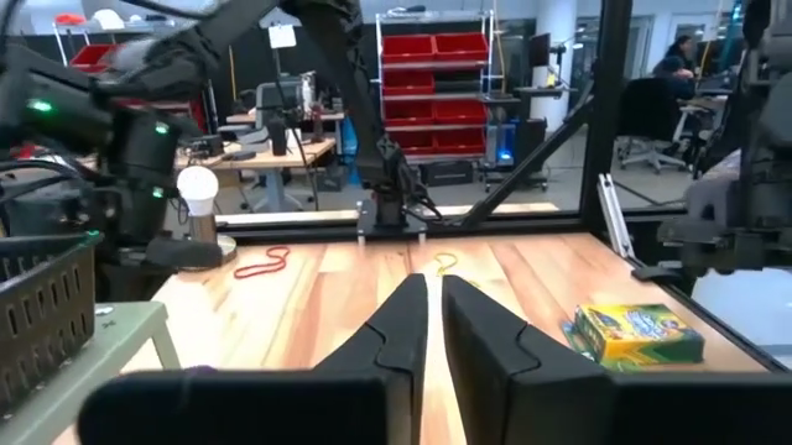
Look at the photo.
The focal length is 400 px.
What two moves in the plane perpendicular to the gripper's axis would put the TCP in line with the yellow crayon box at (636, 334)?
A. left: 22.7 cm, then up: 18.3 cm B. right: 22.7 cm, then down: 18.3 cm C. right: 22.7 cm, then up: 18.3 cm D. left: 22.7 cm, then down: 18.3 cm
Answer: B.
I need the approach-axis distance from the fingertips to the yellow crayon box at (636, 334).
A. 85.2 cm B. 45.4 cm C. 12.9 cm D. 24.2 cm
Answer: D.
